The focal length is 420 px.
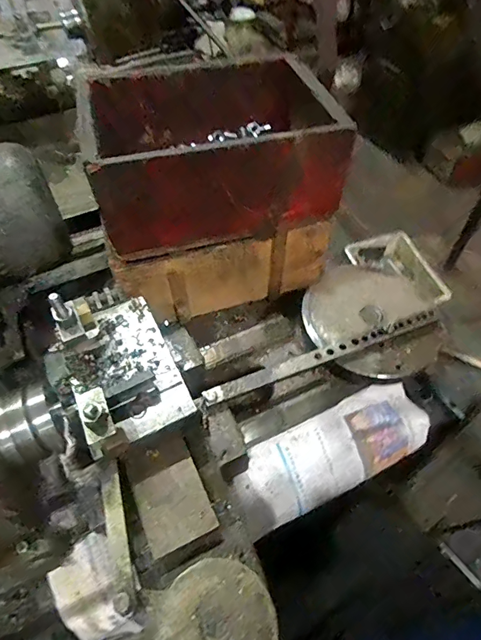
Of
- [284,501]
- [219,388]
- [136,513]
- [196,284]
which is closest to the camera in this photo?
[136,513]

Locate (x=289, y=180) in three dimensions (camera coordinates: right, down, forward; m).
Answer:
(0.068, -0.195, 0.588)

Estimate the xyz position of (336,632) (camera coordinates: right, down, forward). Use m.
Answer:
(0.118, 0.383, 0.515)

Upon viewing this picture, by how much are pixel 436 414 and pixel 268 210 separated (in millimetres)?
408

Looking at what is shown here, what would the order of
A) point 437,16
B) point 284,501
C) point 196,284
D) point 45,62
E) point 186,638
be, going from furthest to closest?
point 437,16 > point 45,62 > point 196,284 > point 284,501 > point 186,638

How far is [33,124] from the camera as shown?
134.9 centimetres

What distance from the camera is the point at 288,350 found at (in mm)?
599

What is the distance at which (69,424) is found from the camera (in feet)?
1.33

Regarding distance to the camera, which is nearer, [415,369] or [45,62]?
[415,369]

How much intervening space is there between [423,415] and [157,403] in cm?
41.9

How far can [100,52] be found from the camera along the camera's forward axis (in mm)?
1079

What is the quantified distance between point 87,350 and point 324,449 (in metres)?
0.35

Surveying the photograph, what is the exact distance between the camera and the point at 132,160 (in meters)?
0.50

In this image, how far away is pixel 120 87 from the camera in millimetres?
641

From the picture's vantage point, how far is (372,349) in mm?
551

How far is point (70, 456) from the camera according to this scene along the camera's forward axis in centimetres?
39.6

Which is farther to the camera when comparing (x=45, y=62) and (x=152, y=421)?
(x=45, y=62)

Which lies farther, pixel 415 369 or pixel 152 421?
pixel 415 369

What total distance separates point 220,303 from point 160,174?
27.3 centimetres

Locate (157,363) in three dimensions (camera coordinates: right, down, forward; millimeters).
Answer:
(-96, 50, 483)

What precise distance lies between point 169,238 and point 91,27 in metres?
0.79

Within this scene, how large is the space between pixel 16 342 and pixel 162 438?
340 mm

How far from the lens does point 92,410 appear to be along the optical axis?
1.254 feet
